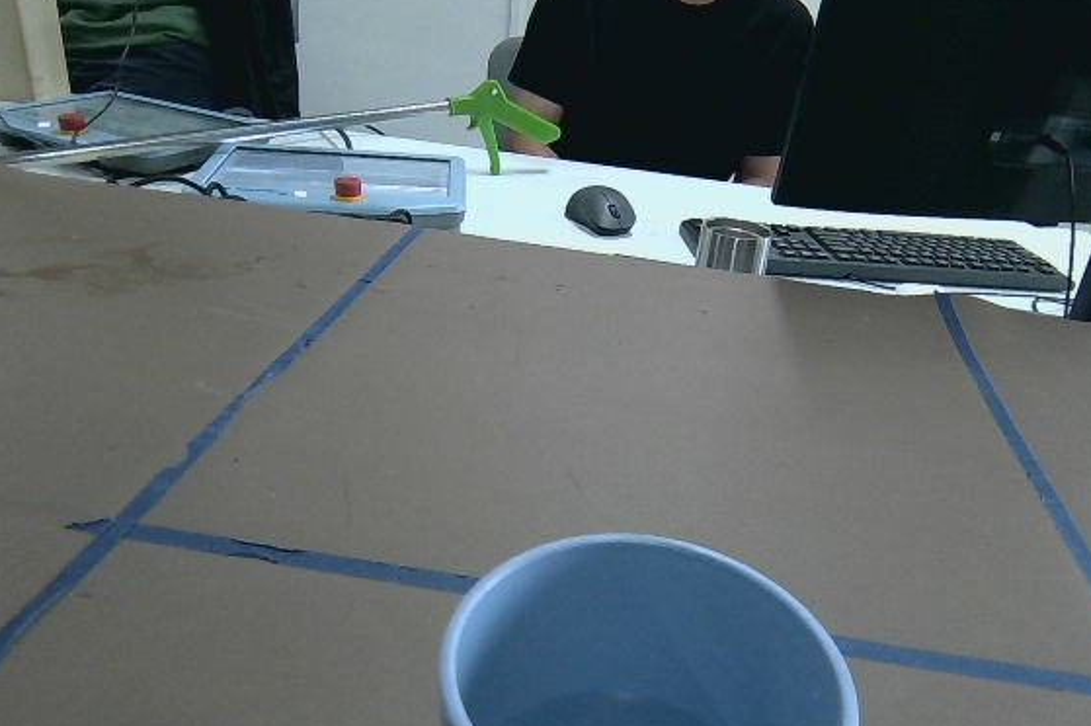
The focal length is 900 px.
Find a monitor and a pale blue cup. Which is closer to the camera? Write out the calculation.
Monitor: pixel (970, 80), depth ≈ 70.8 cm
Pale blue cup: pixel (650, 707), depth ≈ 21.9 cm
Comparison: 21.9 < 70.8
Closer to the camera: pale blue cup
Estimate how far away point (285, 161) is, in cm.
108.4
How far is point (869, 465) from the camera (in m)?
0.46
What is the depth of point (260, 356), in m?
0.49
